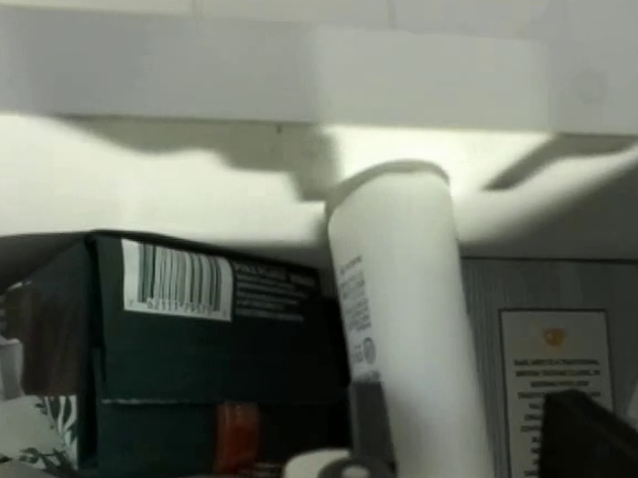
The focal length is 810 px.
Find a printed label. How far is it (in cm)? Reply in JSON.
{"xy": [179, 282], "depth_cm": 22.2}
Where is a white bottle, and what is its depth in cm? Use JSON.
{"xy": [393, 247], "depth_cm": 17.3}
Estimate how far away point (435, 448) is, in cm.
17.1
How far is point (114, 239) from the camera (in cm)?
21.0
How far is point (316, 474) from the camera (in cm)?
14.0
